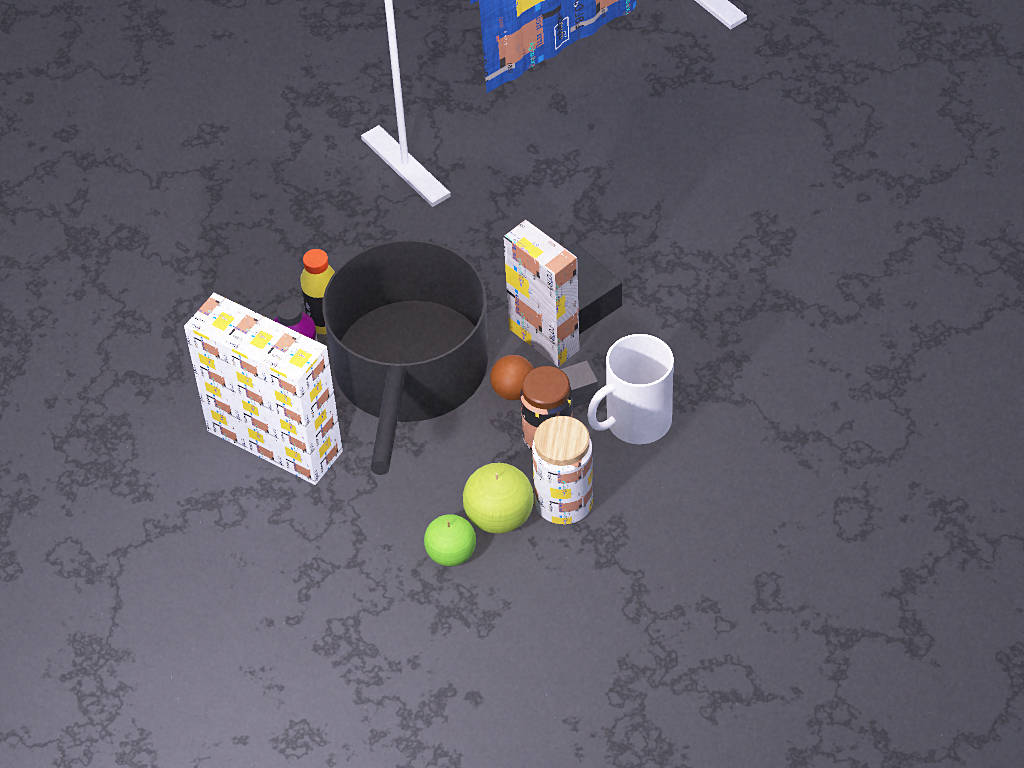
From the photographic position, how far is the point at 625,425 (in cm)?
296.3

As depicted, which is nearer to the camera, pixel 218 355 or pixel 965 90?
pixel 218 355

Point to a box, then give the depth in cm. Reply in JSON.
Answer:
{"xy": [542, 292], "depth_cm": 297.5}

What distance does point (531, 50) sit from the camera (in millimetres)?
3271

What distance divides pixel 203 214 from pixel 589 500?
70.4 cm

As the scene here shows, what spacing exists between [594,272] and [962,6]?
734 mm

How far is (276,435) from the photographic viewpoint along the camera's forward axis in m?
2.929

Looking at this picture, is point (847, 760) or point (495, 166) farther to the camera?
point (495, 166)

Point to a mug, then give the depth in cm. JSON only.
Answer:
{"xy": [636, 390], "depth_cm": 290.2}

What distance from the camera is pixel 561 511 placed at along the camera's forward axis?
113.78 inches

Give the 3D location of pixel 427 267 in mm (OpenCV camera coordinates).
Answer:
(-106, -146, 3081)

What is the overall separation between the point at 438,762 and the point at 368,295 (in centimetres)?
65.8

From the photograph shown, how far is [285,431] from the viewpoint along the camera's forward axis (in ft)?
9.544

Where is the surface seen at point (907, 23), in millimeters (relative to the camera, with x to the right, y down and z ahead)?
(550, -501, 3415)

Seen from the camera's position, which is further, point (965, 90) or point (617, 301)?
point (965, 90)

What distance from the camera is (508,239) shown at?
116.54 inches

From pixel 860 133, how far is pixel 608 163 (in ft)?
1.119

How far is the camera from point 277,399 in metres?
2.863

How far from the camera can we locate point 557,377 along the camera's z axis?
291.9 centimetres
